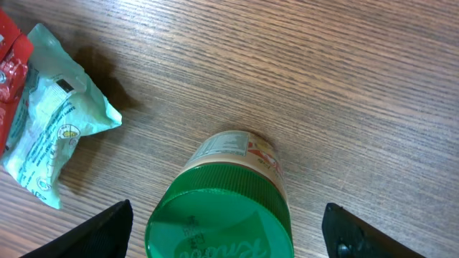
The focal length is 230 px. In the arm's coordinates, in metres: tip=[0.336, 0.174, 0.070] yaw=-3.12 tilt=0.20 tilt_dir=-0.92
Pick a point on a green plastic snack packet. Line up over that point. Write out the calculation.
Green plastic snack packet: at (66, 111)
Spot straight below the gripper: (226, 213)
Gap right in the picture: about -0.107 m
Gap up in the picture: about 0.030 m
Picture right, in the arm's axes = (cos(yaw), sin(yaw)) = (cos(-3.12), sin(-3.12)) = (-1.000, -0.022)
Picture up, in the arm's axes = (-sin(yaw), cos(yaw)) = (0.022, -1.000)
Move = gap right * picture right + gap up * picture up = -0.107 * (-1.000, -0.022) + 0.030 * (0.022, -1.000) = (0.108, -0.028) m
Target = tip + move = (0.336, 0.174) + (0.108, -0.028) = (0.444, 0.146) m
Distance to move = sqrt(0.108^2 + (-0.028)^2) = 0.112 m
Lined up to begin with (within 0.02 m)? 0.112 >= 0.02, so no
